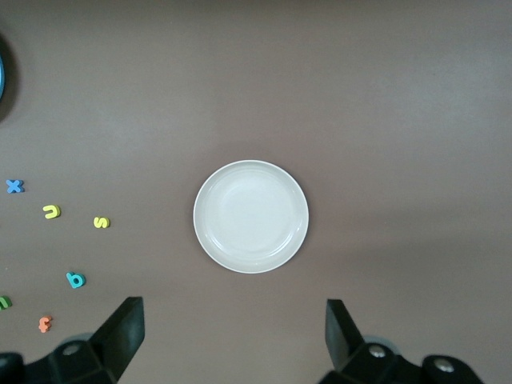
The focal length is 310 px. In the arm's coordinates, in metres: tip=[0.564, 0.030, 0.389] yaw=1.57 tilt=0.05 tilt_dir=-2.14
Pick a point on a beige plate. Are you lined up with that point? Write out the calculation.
Beige plate: pixel (250, 217)
Spot straight below the gripper: (259, 207)
Gap right in the picture ≈ -0.016 m
Gap up in the picture ≈ -0.017 m
Picture right, in the arm's axes = (cos(yaw), sin(yaw)) = (cos(1.57), sin(1.57)) = (0.001, 1.000)
Picture up, in the arm's axes = (-sin(yaw), cos(yaw)) = (-1.000, 0.001)
Move = gap right × picture right + gap up × picture up = -0.016 × (0.001, 1.000) + (-0.017) × (-1.000, 0.001) = (0.017, -0.016) m
Target = tip + move = (0.564, 0.030) + (0.017, -0.016) = (0.581, 0.014) m
Length of the move = √(0.017² + (-0.016)²) = 0.023 m
Lined up (within 0.02 m)? 0.023 ≥ 0.02, so no
